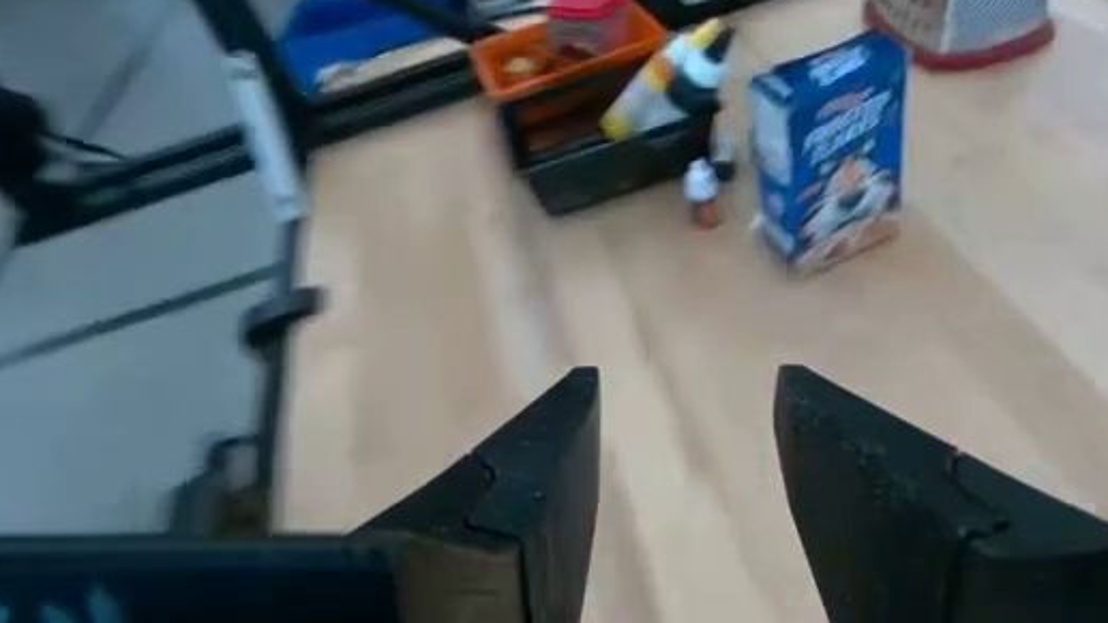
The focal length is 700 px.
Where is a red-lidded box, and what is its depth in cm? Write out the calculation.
Pixel: (588, 11)
Edges: (549, 21), (626, 21)
Span in pixels = 626 - 549 = 77 px
Actual span ≈ 6.6 cm
Depth = focal length * actual span / span in pixels = 700 * 6.6 / 77 = 60.0 cm
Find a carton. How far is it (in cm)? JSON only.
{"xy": [826, 99], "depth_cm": 36.1}
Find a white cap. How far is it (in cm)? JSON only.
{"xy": [697, 185], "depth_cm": 45.9}
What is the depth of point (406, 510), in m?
0.063
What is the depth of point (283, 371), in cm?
47.3
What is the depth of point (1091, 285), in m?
0.381
